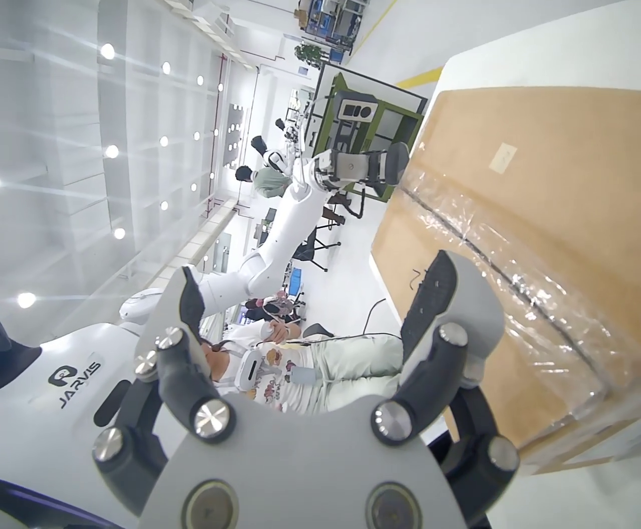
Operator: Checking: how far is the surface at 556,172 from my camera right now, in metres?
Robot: About 0.129 metres.
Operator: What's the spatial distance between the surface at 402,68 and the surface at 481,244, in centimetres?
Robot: About 281.4 centimetres.
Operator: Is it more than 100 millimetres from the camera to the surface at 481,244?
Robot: Yes.
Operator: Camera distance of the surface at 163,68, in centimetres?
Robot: About 477.2 centimetres.
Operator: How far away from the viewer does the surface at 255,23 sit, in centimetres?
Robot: About 517.6 centimetres.
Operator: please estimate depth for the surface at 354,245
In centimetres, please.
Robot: About 269.9 centimetres.
